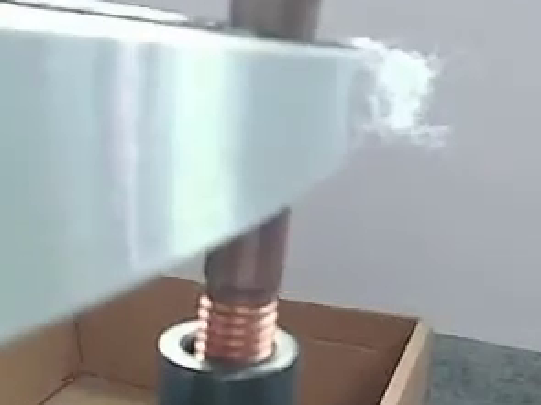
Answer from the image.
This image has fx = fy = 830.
Prompt: Along the optical axis, what's the offset from the black cylindrical sleeve located at column 222, row 396 to point column 343, row 244?
Response: About 37.6 cm

Prompt: how much further is point column 129, row 400 than point column 24, row 151 from the cam
Response: About 34.8 cm

Prompt: Answer this for the image: point column 442, row 365 closer to the camera than point column 415, row 383?
Response: No

Prompt: How much extra distance from the camera does point column 488, row 299 have compared with point column 255, row 244?
Response: About 35.4 cm

Prompt: Can you measure the black cylindrical sleeve located at column 222, row 396 to point column 442, row 365?
Response: About 35.7 cm

Prompt: Can you estimate how far point column 255, row 244 is from point column 415, row 383?
Response: About 23.5 cm

